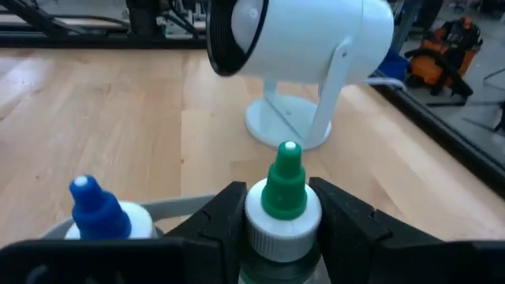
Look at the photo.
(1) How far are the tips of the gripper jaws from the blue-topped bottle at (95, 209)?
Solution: Roughly 2.6 inches.
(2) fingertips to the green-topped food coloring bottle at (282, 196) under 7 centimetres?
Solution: yes
